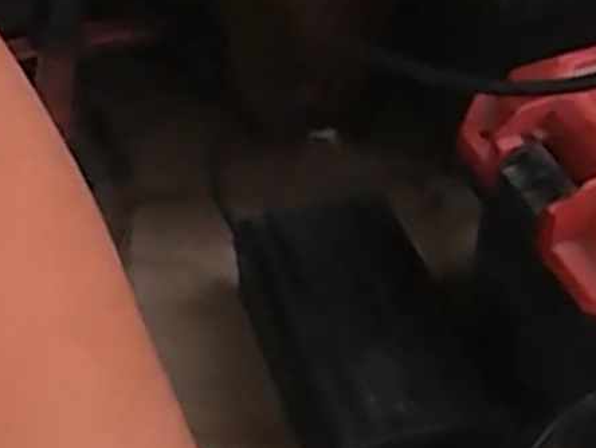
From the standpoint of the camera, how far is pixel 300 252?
546 mm

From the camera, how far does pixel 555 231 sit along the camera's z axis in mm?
437

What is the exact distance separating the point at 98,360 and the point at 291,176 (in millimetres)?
476

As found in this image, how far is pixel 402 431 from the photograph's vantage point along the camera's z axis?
1.524ft

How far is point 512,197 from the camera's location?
0.464 m

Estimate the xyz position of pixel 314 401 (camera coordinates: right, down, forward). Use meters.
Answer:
(0.008, 0.083, 0.477)

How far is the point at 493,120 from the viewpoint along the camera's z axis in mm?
486

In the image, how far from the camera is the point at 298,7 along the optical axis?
65.8cm

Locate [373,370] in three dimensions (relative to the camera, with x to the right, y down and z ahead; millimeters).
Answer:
(35, 70, 485)

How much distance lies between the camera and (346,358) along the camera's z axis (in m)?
0.485

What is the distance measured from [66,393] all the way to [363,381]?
261 mm

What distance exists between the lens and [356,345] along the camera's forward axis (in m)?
0.492

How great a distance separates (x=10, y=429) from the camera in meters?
0.229

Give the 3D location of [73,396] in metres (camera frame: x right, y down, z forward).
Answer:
(-0.053, 0.041, 0.236)
